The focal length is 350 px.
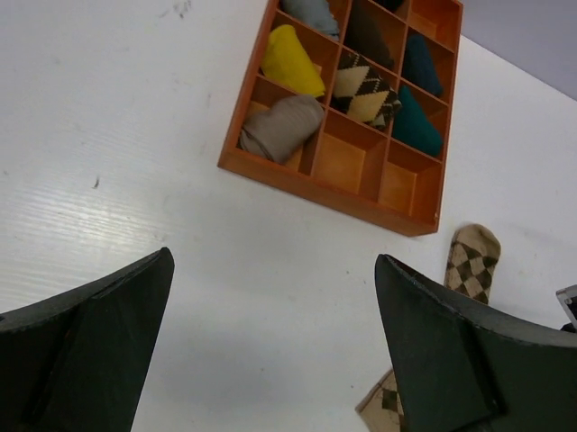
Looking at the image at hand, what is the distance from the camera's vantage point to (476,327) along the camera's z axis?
0.075 m

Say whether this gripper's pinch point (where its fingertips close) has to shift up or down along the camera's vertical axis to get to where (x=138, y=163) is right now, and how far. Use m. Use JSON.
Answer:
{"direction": "up", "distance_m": 0.071}

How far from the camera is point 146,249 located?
0.334m

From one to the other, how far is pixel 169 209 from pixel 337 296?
0.680 ft

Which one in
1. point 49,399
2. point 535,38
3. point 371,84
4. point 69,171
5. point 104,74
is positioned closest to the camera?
point 49,399

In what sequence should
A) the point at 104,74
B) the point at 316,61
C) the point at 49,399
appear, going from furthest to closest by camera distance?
the point at 316,61 → the point at 104,74 → the point at 49,399

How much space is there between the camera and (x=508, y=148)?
1.849ft

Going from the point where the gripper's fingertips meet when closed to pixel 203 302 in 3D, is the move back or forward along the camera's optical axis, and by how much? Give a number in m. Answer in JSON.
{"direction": "forward", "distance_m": 0.197}

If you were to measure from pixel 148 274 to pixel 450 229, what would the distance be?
0.456 m

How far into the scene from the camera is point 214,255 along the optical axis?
1.173ft

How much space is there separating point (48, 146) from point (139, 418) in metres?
0.257

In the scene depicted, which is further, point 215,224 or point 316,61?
point 316,61

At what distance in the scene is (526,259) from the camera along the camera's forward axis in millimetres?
537

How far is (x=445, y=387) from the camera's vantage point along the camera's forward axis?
8.4 cm

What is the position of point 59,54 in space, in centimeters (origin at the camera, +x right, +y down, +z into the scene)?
(-21.6, -15.6, 33.2)

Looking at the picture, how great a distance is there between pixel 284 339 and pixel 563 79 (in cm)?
66.0

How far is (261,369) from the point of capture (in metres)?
0.358

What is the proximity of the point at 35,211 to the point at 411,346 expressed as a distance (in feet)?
1.073

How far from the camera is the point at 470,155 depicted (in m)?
0.526

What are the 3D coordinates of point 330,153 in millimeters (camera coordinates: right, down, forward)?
(52, -78, 426)

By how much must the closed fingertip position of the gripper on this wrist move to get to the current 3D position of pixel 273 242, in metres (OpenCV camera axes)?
(-0.009, 0.009, 0.235)

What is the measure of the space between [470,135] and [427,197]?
0.174m

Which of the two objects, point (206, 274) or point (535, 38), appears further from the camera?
point (535, 38)

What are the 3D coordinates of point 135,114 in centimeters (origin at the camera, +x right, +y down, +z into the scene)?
(-15.1, -10.3, 35.0)

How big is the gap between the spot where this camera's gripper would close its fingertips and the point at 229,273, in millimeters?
221

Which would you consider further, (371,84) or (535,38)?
(535,38)

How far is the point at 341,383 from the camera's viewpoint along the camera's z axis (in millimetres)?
388
